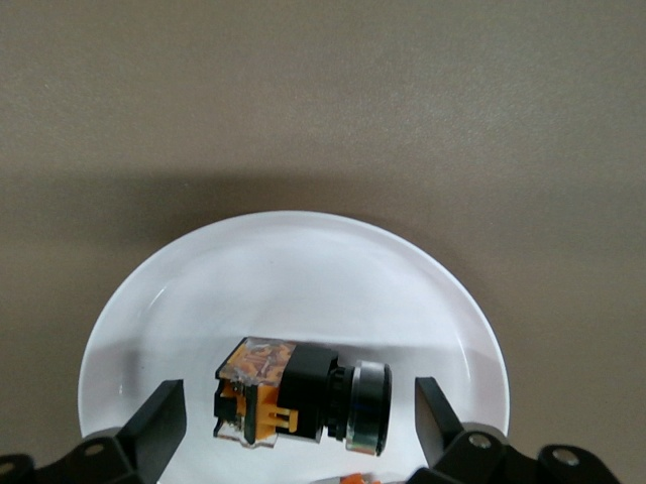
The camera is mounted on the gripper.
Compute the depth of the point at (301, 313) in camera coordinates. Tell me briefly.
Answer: Seen from the camera, the point at (301, 313) lies at a depth of 17.5 centimetres.
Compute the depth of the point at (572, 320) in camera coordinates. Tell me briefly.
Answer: Seen from the camera, the point at (572, 320) lies at a depth of 17.8 centimetres.
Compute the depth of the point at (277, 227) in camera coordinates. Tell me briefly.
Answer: Seen from the camera, the point at (277, 227) lies at a depth of 16.0 centimetres.
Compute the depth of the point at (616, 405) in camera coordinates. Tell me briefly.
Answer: Seen from the camera, the point at (616, 405) lies at a depth of 18.6 centimetres.
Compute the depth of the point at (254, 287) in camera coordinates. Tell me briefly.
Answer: Seen from the camera, the point at (254, 287) lies at a depth of 17.2 centimetres.
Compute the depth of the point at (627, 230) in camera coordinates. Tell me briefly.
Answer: Seen from the camera, the point at (627, 230) lies at a depth of 16.9 centimetres.
